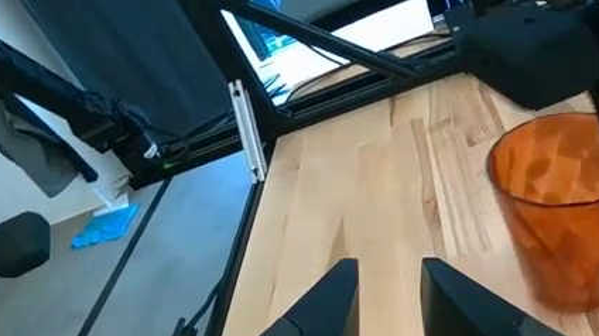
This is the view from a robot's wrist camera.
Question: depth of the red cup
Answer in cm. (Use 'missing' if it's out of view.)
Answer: 24 cm from the camera.

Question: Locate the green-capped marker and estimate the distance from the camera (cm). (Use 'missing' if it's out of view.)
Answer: missing

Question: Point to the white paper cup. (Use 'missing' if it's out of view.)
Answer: missing

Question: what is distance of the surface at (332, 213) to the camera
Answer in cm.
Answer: I'd estimate 52 cm.

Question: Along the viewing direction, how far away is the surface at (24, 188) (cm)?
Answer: Around 319 cm.

